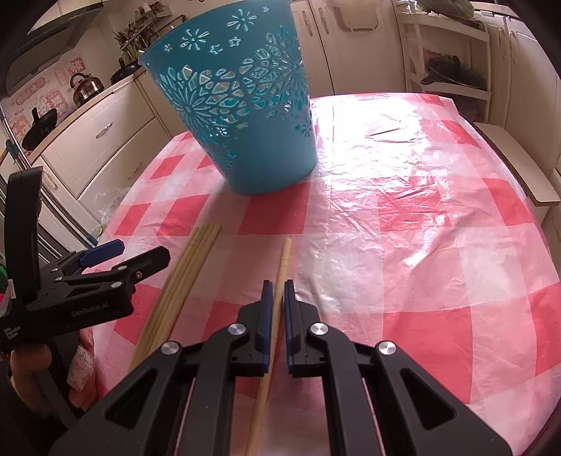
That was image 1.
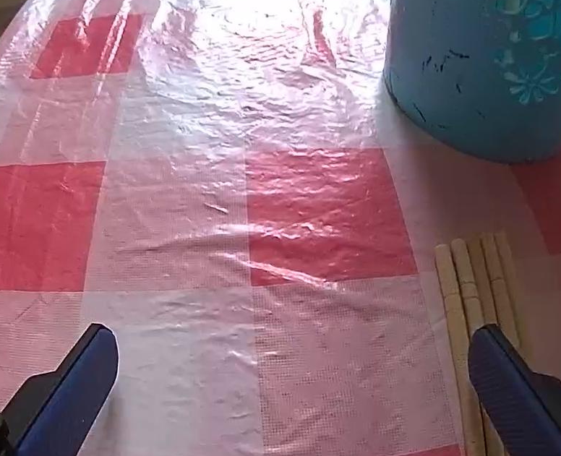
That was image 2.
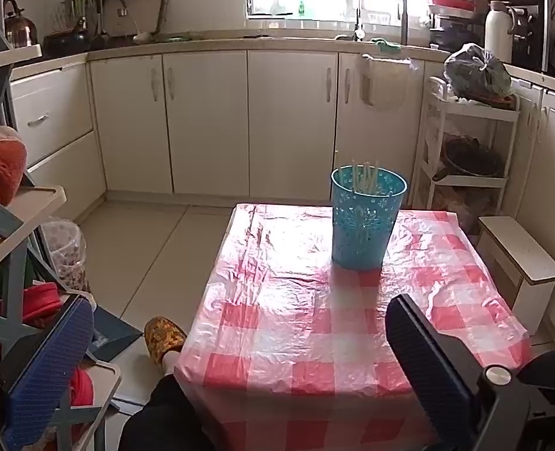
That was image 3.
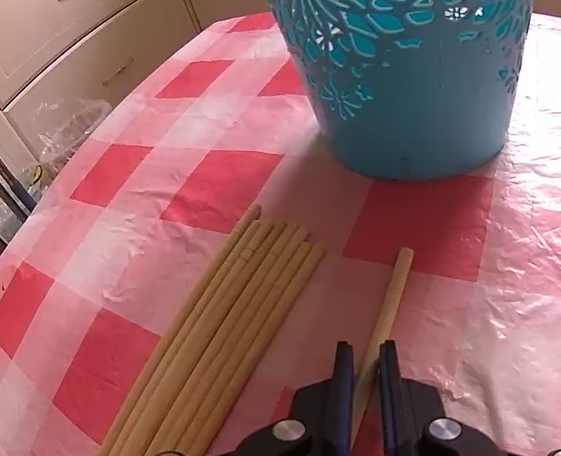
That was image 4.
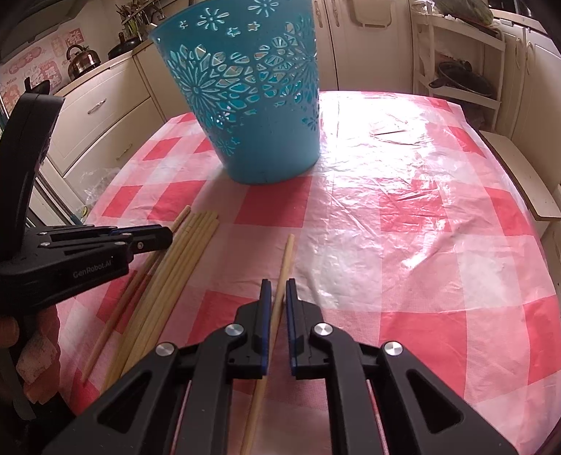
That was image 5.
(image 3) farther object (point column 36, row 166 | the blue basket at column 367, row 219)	Point column 36, row 166
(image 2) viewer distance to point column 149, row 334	12.6 centimetres
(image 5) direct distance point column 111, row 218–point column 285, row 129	23.8 centimetres
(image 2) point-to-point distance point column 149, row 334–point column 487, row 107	14.2 centimetres
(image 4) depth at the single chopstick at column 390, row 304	13.4 centimetres
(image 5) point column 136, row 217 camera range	21.4 centimetres
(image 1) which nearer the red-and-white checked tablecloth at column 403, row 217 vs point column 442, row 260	Point column 442, row 260
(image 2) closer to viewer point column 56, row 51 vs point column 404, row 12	Point column 404, row 12
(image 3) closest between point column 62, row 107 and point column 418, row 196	Point column 62, row 107
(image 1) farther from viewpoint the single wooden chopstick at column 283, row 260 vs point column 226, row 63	The single wooden chopstick at column 283, row 260
